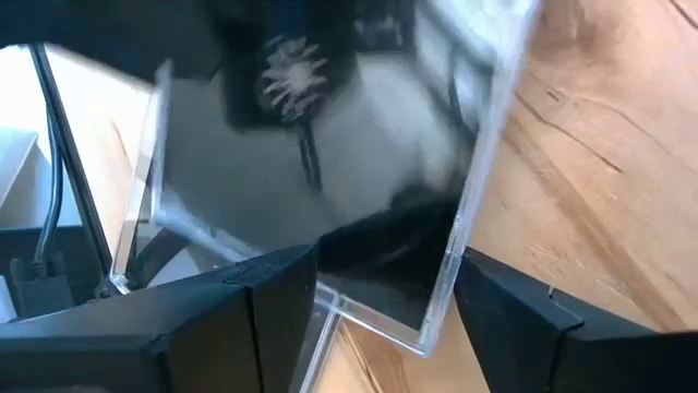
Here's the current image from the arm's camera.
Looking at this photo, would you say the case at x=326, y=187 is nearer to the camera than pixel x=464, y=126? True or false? false
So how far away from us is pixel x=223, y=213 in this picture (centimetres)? about 15.4 centimetres
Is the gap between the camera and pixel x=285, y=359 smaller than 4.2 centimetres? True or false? false
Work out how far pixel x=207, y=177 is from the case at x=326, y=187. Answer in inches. about 2.4 inches
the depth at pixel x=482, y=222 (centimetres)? about 10.3 centimetres
